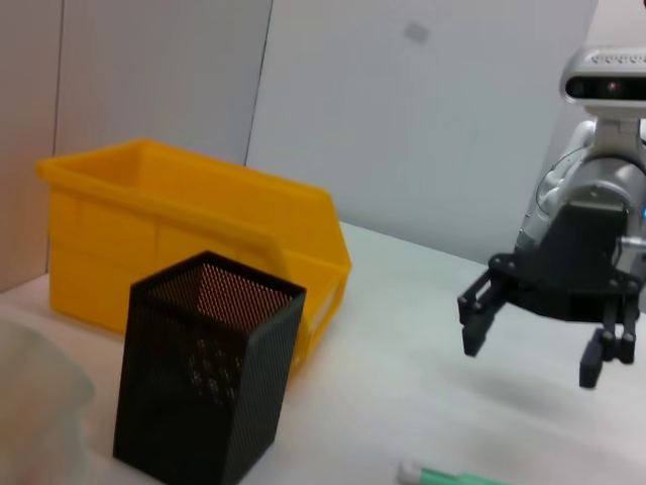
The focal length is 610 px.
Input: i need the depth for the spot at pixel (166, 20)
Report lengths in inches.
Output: 24.1
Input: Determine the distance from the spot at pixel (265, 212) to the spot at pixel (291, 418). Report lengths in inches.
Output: 7.5
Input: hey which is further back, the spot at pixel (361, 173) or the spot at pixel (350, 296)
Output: spot at pixel (361, 173)
